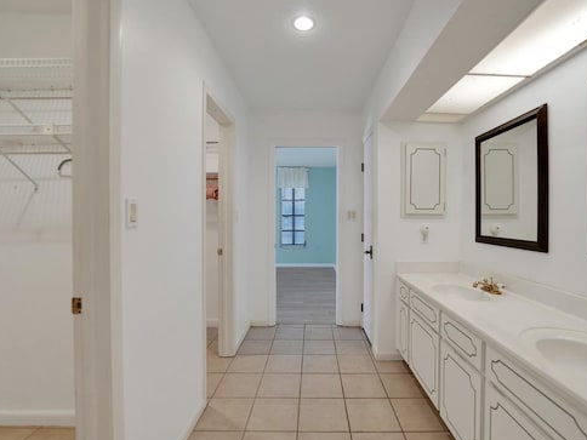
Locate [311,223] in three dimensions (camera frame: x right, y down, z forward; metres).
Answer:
(0.51, 0.12, 8.13)

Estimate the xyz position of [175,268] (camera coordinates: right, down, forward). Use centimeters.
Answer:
(-64, 27, 161)

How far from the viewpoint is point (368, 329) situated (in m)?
3.07

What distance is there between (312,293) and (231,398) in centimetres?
312

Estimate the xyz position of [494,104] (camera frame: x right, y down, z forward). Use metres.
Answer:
(1.52, -0.87, 2.19)

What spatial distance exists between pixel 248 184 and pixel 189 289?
1905mm

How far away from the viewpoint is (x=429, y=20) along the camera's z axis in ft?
4.83

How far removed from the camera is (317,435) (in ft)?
5.72

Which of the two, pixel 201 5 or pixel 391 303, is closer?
pixel 201 5

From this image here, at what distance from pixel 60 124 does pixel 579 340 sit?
2904 millimetres

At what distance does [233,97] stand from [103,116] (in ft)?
6.23

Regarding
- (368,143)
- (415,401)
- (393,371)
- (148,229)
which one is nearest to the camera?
(148,229)

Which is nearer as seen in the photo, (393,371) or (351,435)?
(351,435)

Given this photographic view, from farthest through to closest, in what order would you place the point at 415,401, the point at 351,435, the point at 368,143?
the point at 368,143, the point at 415,401, the point at 351,435

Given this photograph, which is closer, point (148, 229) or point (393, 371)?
point (148, 229)

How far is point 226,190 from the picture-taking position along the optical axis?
285cm

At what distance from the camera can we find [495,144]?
7.11 ft

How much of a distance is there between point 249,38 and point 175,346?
2.12m

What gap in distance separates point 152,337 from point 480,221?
2.40 m

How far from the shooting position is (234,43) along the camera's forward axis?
225 centimetres

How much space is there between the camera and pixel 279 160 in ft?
24.3

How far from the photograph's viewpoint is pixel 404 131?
2.65 metres

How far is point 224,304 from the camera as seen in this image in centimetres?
281
